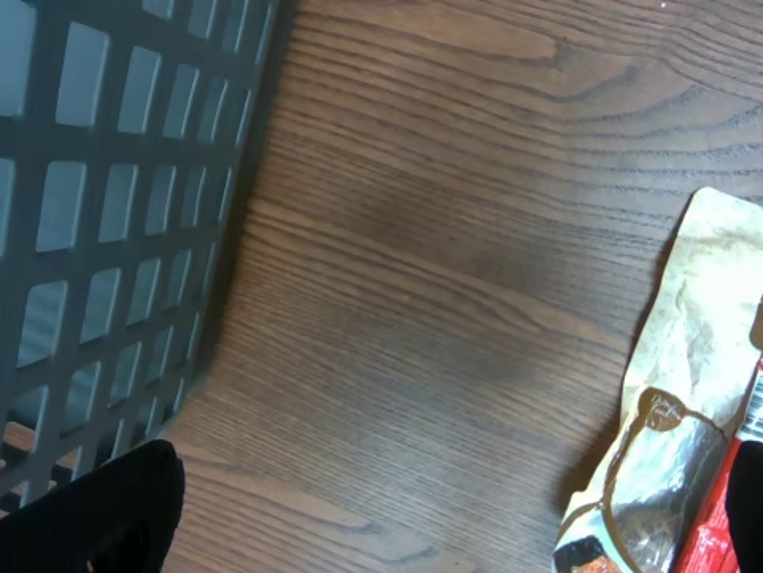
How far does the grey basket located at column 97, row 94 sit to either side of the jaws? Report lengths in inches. left: 3.7 in
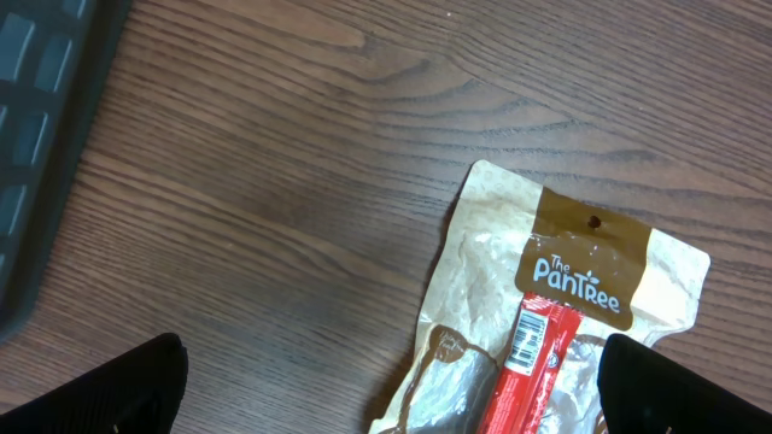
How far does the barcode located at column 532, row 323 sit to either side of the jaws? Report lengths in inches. right: 3.1 in
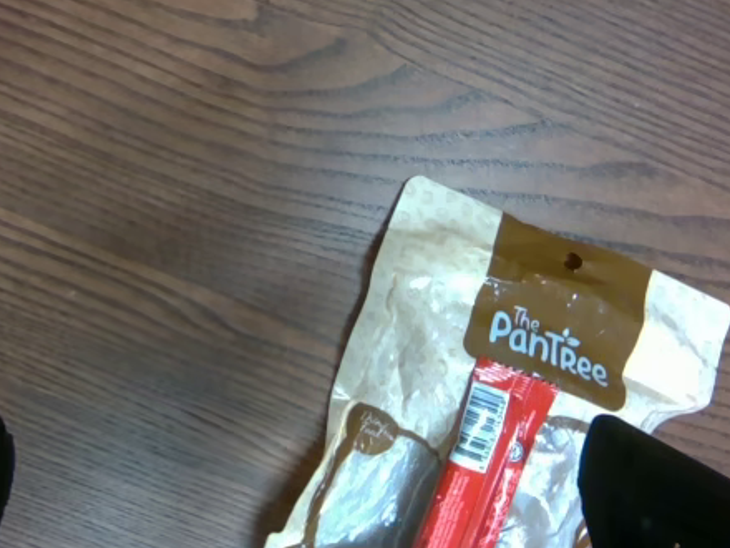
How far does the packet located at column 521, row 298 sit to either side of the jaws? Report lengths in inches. right: 3.8 in
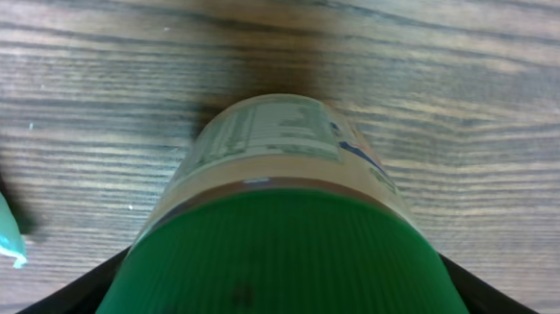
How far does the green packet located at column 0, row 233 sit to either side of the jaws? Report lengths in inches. left: 4.1 in
